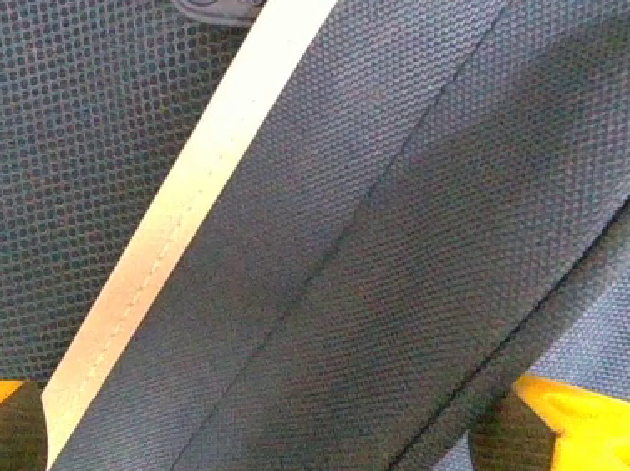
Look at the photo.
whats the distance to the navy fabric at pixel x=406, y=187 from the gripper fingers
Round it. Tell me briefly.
Around 4 centimeters to the navy fabric at pixel x=406, y=187.
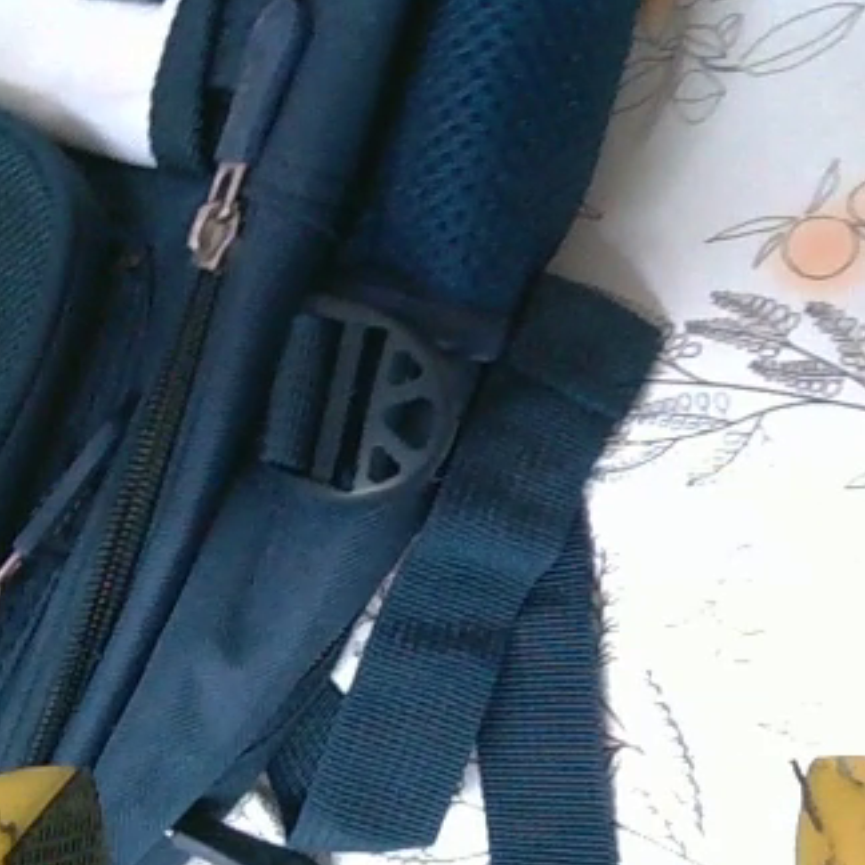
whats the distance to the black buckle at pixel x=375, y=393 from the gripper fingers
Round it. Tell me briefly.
Around 8 centimeters to the black buckle at pixel x=375, y=393.
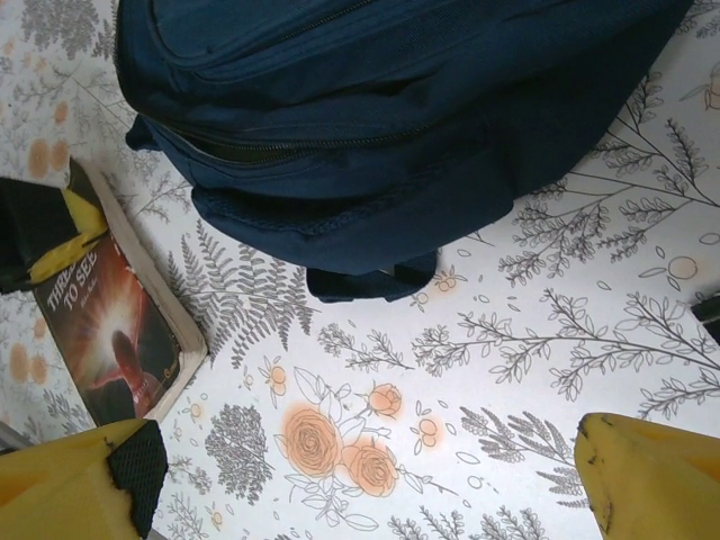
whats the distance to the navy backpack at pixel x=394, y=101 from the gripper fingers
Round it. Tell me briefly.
Around 10 centimeters to the navy backpack at pixel x=394, y=101.
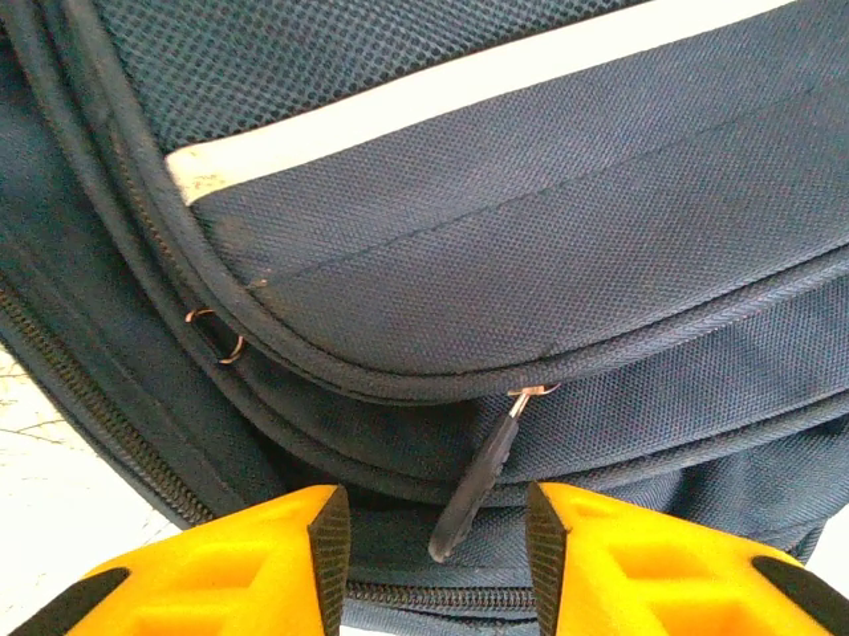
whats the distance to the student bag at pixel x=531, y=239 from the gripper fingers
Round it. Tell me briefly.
Around 5 centimeters to the student bag at pixel x=531, y=239.
